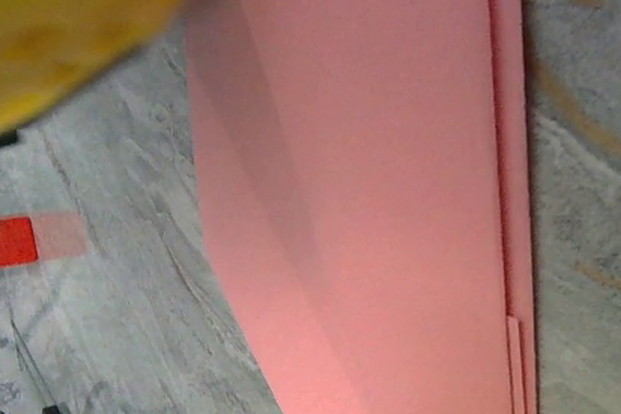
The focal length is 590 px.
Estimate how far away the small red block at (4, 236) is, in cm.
36.1
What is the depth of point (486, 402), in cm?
7.8
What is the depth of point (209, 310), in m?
0.16
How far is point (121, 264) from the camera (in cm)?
21.8
